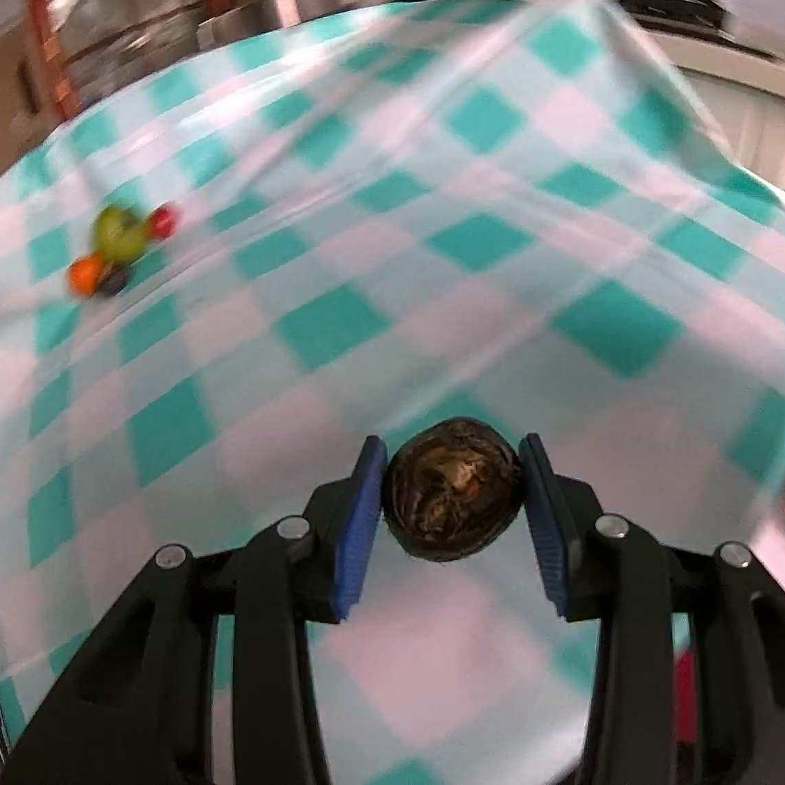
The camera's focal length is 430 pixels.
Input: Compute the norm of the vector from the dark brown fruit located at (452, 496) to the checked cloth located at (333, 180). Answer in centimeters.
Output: 35.2
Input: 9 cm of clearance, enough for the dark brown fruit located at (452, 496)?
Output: yes
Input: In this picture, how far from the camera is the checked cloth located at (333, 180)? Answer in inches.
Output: 14.5
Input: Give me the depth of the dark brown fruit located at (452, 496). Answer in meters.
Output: 0.096
